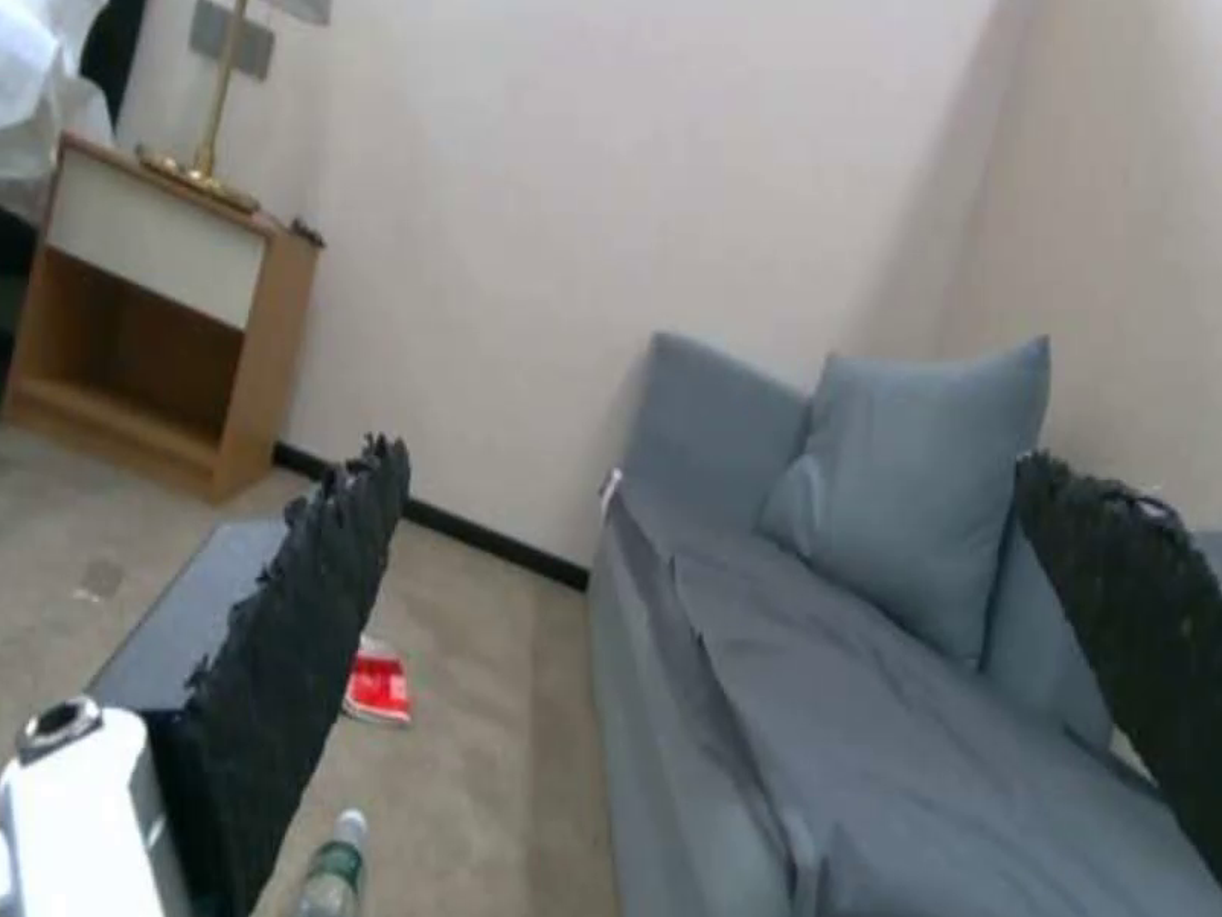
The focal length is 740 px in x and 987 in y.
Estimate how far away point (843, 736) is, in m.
0.72
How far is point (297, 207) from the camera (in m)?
1.83
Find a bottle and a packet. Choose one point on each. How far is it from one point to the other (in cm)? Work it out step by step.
Bottle: at (329, 894), depth: about 68.2 cm
Packet: at (377, 684), depth: about 110.9 cm
Difference across the image: about 12.6 cm
Depth difference = 110.9 - 68.2 = 42.7 cm
Straight-line distance = sqrt(difference across the image^2 + depth difference^2) = sqrt(12.6^2 + 42.7^2) = 44.5 cm
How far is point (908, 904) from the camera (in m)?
0.52
